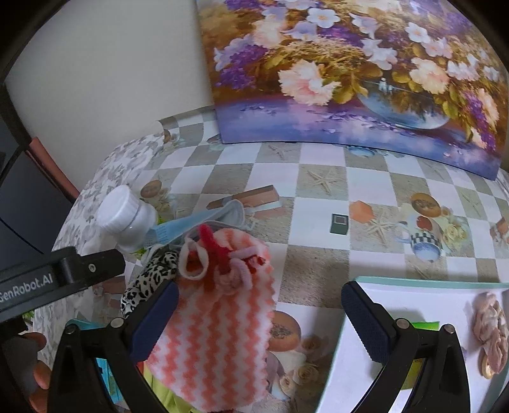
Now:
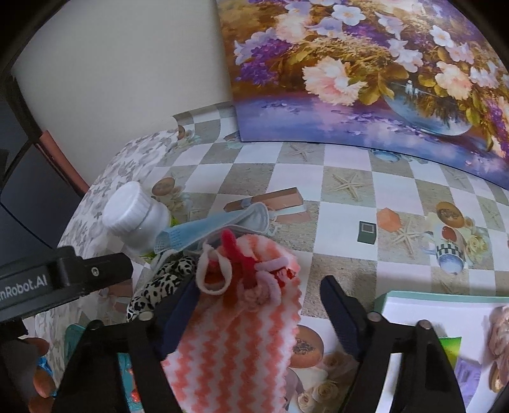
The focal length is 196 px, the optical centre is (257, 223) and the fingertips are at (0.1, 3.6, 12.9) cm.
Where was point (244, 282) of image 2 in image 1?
[219, 268]
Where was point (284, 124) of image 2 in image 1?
[262, 125]
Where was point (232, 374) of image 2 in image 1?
[216, 357]
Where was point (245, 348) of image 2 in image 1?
[226, 331]
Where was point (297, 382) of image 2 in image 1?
[278, 365]
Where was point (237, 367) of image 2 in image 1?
[220, 350]
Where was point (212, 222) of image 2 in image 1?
[194, 219]
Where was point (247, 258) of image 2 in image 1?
[222, 248]
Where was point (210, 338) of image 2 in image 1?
[194, 322]
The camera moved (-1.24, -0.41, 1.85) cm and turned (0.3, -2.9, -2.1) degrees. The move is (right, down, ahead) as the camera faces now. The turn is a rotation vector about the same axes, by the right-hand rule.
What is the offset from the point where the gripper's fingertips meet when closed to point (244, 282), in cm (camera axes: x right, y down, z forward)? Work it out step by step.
In image 1: (219, 268)
Lens distortion: small
Corrected for the turn = (219, 268) rotated by (-0.3, 2.9, 2.1) degrees = (228, 267)
Parallax in x = 228 − 244 = -16 px
Pixels from centre = 228 − 257 = -29 px
Depth = (focal length × move right − pixels from centre × move ahead) ÷ parallax = (196 × (-1.24) − (-29) × 1.85) ÷ (-16) = (-243.04 − (-53.65)) ÷ (-16) = -189.39 ÷ (-16) = 11.8 cm
Right of the camera = (x − centre x) × depth ÷ focal length = (244 − 257) × 11.8 ÷ 196 = -0.8 cm
Down from the camera = (y − centre y) × depth ÷ focal length = (282 − 223) × 11.8 ÷ 196 = 3.6 cm
Offset = (right, down, depth) − fingertips = (-0.8, 3.6, 11.8) − (0.1, 3.6, 12.9) = (-0.9, 0.0, -1.1) cm
Would closing now pinch that exact spot? yes
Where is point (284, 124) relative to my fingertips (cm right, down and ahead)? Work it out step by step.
In image 1: (262, 125)
Lens distortion: too large to triangulate
Depth by eye ≈ 26.8 cm
Right of the camera ≈ 4.1 cm
Down from the camera ≈ -15.1 cm
Offset = (right, down, depth) − fingertips = (4.1, -15.1, 26.8) − (0.1, 3.6, 12.9) = (4.0, -18.7, 13.9) cm
Would closing now pinch that exact spot? no
